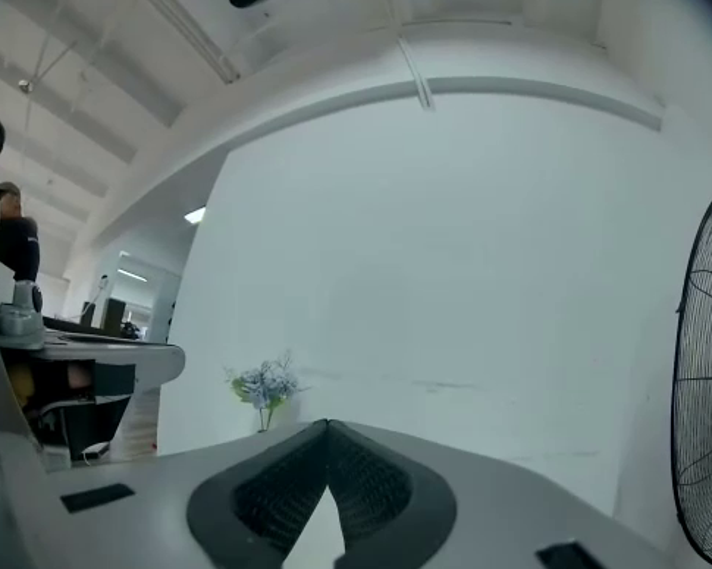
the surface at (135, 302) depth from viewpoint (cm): 322
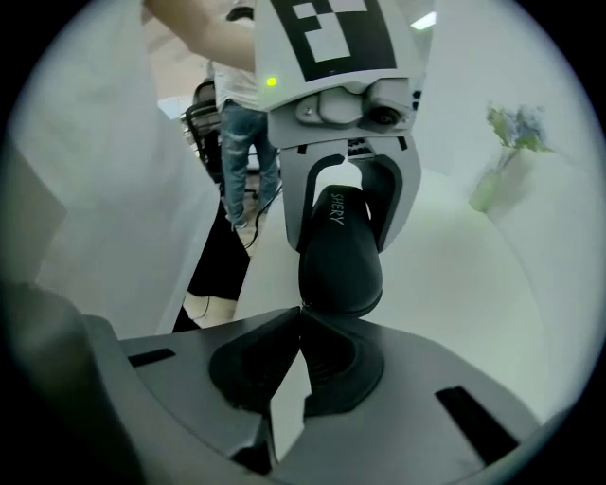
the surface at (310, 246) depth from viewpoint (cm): 12
